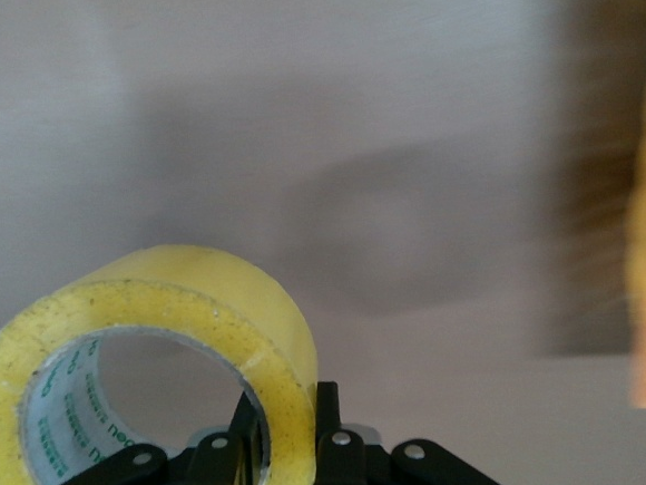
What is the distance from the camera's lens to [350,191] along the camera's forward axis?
0.911 feet

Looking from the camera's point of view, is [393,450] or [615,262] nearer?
[393,450]

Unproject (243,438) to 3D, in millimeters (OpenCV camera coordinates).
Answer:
(-23, 56, 123)

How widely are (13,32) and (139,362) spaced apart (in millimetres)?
237

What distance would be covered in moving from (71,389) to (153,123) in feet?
0.595

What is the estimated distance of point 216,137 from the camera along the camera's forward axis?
0.885 feet

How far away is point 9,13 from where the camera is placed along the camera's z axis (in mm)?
250

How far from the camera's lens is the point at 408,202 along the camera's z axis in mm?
278

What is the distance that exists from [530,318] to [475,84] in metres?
0.165

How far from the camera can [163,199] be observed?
0.286 m

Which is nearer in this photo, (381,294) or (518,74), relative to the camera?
(518,74)

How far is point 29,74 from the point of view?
0.261 metres

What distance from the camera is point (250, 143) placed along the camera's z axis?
270mm

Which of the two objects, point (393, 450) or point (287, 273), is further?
point (287, 273)

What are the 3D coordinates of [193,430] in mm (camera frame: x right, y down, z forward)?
(-109, 157, 356)

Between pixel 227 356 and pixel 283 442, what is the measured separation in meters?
0.032

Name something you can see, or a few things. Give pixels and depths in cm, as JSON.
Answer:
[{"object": "tape", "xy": [152, 358], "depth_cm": 33.3}]

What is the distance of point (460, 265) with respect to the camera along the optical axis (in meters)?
0.292
